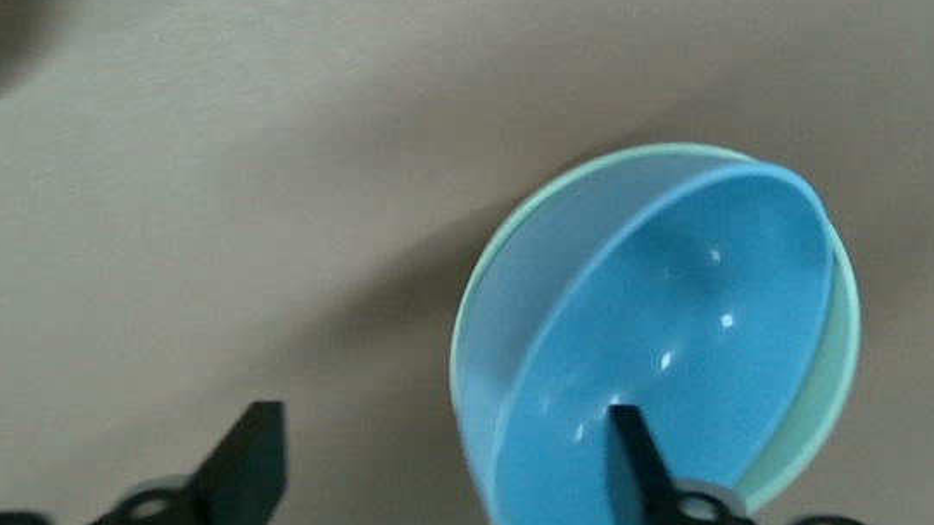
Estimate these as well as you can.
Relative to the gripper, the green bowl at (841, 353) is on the right.
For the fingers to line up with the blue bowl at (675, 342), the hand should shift 8cm right.
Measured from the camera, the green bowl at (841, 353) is 23cm away.
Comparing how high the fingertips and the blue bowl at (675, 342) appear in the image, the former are lower.
